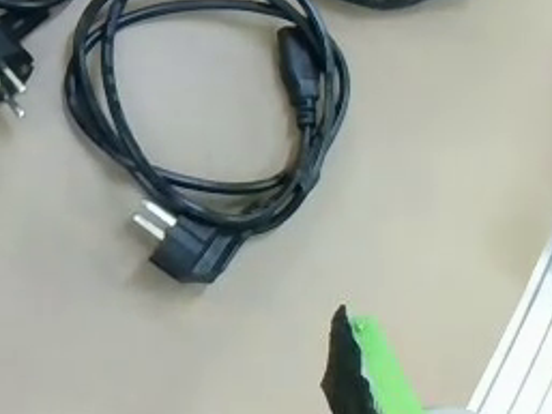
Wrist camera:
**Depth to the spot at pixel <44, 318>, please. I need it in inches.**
14.5

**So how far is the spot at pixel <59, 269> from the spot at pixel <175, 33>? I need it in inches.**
5.8

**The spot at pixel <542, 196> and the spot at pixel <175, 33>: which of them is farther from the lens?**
spot at pixel <542, 196>

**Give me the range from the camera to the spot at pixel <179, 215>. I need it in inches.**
15.9

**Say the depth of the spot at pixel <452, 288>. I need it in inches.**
18.5

